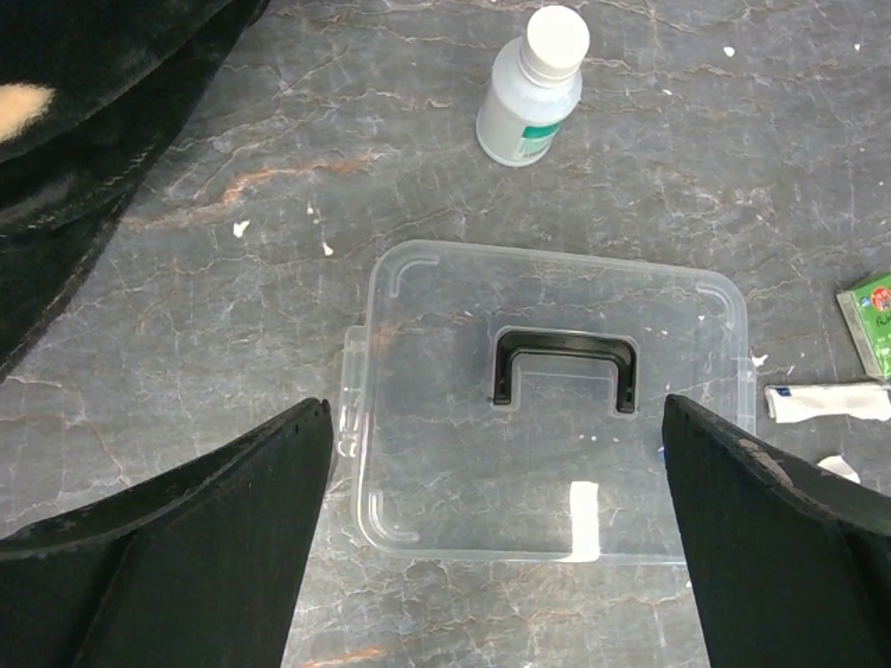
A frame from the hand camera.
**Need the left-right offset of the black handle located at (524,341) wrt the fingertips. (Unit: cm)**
Estimate: 1.4 centimeters to the right.

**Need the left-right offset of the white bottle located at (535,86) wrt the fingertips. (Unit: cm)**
Estimate: 1.9 centimeters to the right.

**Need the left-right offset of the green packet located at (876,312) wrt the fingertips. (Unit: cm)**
Estimate: 23.5 centimeters to the right.

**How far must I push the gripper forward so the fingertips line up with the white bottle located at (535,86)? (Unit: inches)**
It's 7.5 inches.

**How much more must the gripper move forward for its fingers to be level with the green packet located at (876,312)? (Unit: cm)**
Roughly 16.5 centimeters ahead of the tips.

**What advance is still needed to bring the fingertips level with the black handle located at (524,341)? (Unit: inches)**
That'd be 4.8 inches.

